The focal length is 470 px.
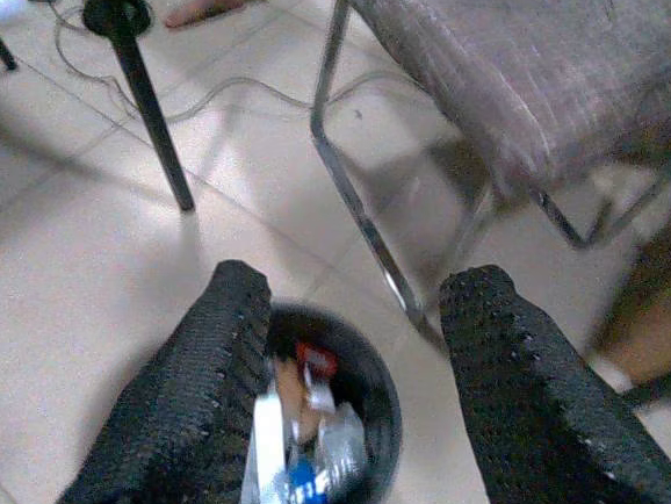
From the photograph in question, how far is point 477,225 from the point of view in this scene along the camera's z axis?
55.4 centimetres

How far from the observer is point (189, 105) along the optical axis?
99.0 cm

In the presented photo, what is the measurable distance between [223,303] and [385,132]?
955mm

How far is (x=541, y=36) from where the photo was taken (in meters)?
0.507

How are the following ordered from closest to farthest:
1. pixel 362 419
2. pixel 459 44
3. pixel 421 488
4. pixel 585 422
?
pixel 585 422
pixel 459 44
pixel 362 419
pixel 421 488

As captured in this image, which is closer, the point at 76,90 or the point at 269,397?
the point at 269,397

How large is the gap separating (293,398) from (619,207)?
2.487 feet

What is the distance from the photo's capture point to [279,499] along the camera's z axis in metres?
0.485

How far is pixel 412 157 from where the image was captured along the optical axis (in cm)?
96.1

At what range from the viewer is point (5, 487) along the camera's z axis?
631 millimetres

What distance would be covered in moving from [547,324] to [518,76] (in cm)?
45.9

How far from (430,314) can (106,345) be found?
52.5 centimetres

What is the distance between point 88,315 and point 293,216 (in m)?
0.383

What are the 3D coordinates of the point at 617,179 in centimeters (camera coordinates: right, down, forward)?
(57.6, -14.9, 97.0)

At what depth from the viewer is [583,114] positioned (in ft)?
1.492

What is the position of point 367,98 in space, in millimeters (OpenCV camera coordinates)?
(70, -341, 1037)

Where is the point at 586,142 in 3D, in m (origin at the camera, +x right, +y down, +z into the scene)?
(0.241, -0.105, 0.454)

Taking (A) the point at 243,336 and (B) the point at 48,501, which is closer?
(A) the point at 243,336

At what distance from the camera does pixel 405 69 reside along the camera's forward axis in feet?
1.813

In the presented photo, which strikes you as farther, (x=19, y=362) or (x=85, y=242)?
(x=85, y=242)

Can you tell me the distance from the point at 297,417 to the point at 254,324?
51.2cm

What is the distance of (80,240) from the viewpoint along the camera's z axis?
0.821 metres

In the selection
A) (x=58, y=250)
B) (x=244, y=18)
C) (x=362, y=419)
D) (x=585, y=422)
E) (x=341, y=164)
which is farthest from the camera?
(x=244, y=18)
